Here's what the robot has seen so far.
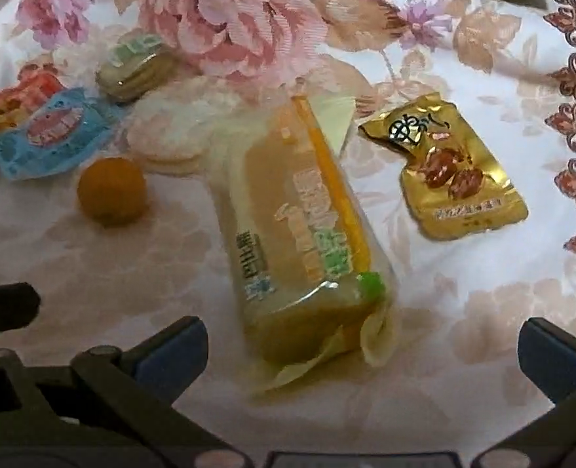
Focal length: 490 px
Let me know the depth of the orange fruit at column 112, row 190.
231 mm
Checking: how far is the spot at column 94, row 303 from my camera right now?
211 mm
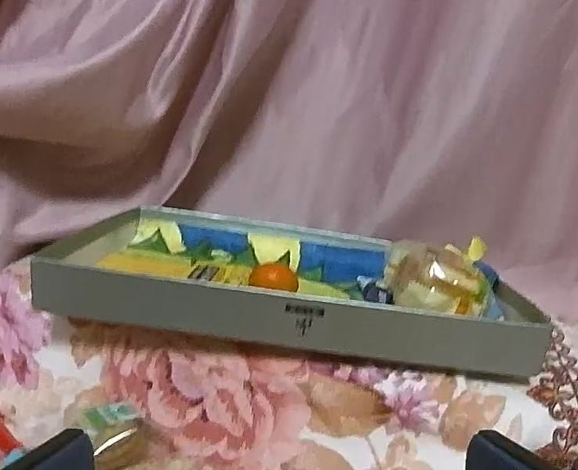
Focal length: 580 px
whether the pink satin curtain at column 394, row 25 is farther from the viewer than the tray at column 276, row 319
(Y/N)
Y
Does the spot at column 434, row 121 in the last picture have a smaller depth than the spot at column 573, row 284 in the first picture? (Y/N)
N
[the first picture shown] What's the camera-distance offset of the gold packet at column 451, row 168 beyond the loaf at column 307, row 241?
78 mm
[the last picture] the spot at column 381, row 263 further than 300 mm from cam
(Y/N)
Y
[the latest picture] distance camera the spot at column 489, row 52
602 mm
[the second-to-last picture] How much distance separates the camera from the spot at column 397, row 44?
301 mm
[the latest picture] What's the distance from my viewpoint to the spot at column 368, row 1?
669 mm
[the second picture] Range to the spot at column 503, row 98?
619 mm
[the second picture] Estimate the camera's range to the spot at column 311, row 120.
684 mm
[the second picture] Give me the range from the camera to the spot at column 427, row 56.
631 mm
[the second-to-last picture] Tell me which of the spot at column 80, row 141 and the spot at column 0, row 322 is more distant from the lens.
The spot at column 80, row 141
